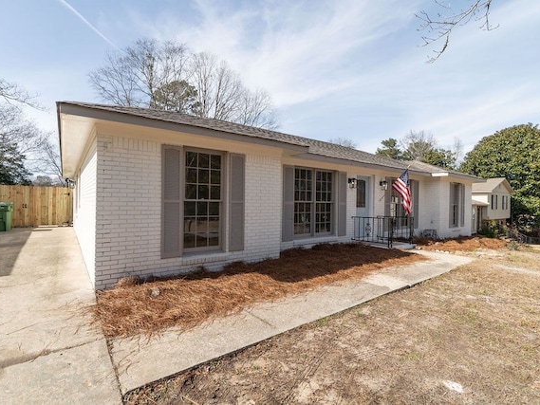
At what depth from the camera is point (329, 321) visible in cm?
341

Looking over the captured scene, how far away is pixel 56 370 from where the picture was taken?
2.21 metres

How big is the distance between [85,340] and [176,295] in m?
1.28

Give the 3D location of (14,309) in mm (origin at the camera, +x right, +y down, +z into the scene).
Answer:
(-3265, 1368, 3377)

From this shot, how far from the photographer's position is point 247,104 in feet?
70.8

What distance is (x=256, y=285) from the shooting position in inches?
175

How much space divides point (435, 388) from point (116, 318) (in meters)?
3.27

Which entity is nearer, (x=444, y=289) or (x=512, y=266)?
(x=444, y=289)

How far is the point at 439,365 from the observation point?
255 cm

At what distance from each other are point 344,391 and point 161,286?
2.95 m

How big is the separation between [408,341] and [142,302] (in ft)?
10.6

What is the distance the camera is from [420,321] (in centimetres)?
353

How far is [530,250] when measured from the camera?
12.4 m

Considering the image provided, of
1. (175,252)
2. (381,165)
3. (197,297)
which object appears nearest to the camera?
(197,297)

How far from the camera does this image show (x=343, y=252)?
710 cm

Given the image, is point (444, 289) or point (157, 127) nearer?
point (157, 127)

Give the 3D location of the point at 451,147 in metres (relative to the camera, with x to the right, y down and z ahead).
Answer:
(23.06, -7.04, 35.32)

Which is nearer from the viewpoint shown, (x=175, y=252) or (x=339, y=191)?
(x=175, y=252)

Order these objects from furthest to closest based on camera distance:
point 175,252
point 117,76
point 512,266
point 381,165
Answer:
point 117,76, point 381,165, point 512,266, point 175,252

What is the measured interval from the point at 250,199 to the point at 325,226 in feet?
10.9

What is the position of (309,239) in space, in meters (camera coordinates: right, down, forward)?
(1.10, 1.03, 7.61)

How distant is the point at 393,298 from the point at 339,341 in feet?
6.15

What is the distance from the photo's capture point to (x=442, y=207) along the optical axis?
11471mm
